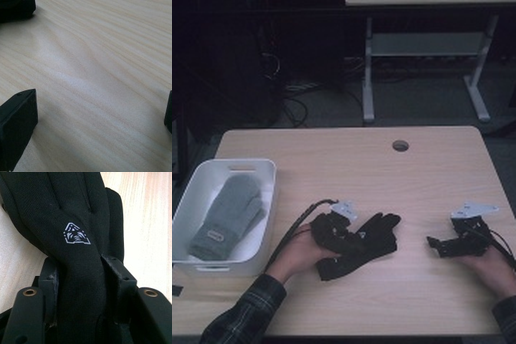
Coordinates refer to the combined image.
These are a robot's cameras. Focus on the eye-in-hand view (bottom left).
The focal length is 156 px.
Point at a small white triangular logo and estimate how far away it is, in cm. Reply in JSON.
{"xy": [77, 234], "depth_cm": 8.8}
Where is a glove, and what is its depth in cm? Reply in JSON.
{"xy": [79, 276], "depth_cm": 8.0}
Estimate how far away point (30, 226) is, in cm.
9.1
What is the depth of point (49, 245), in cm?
8.7
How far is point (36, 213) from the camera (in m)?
0.091
